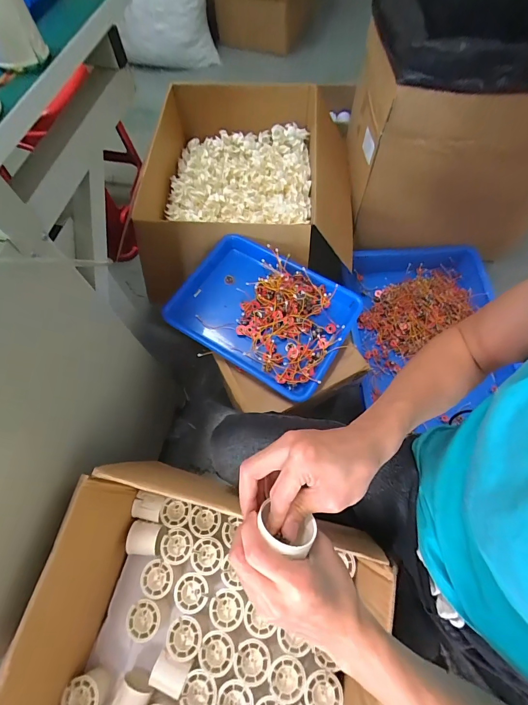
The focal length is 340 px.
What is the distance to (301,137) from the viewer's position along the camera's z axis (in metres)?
1.034

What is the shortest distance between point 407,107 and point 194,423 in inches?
34.41

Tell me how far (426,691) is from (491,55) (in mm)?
919

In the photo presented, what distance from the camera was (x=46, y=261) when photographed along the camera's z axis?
388 millimetres

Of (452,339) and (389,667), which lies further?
(452,339)

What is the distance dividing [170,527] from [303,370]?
362 mm

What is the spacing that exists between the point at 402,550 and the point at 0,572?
29.81 inches

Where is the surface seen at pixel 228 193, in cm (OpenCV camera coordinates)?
(-10.5, -47.4, 102.3)

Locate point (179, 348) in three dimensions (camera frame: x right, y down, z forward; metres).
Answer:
(-0.233, -0.010, 0.936)

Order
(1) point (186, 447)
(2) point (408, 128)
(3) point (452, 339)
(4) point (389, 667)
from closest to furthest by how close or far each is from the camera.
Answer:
(4) point (389, 667) < (3) point (452, 339) < (2) point (408, 128) < (1) point (186, 447)

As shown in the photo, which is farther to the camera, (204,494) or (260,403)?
(260,403)

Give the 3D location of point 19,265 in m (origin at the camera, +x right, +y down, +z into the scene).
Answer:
(-0.257, -0.091, 0.358)

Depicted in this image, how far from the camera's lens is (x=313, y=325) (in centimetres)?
66.5

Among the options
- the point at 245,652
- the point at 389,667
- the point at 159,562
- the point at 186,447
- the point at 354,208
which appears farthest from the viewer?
the point at 354,208

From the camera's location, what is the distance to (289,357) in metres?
0.639

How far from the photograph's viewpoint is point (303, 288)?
683mm

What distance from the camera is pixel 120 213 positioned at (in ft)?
3.423

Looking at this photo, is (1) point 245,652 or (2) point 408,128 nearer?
(1) point 245,652

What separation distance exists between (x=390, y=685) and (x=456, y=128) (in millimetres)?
951

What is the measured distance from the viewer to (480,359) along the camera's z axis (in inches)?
15.34

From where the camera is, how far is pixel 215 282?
2.381 feet

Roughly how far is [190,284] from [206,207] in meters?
0.367

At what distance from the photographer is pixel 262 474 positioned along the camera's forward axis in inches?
11.71
